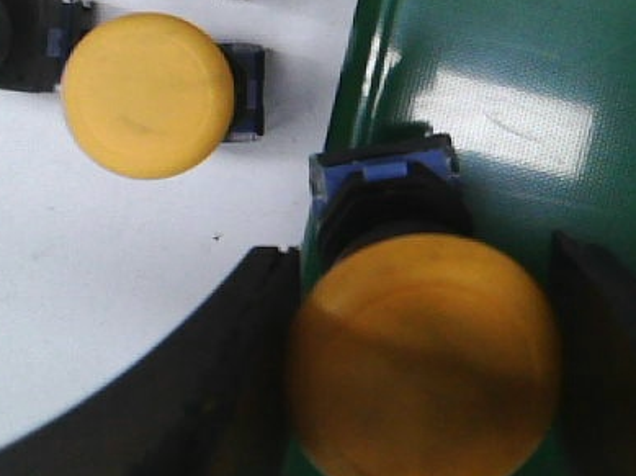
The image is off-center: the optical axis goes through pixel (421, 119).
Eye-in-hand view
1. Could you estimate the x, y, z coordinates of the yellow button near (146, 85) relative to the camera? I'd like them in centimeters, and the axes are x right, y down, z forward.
[-6.2, -0.8, 18.2]
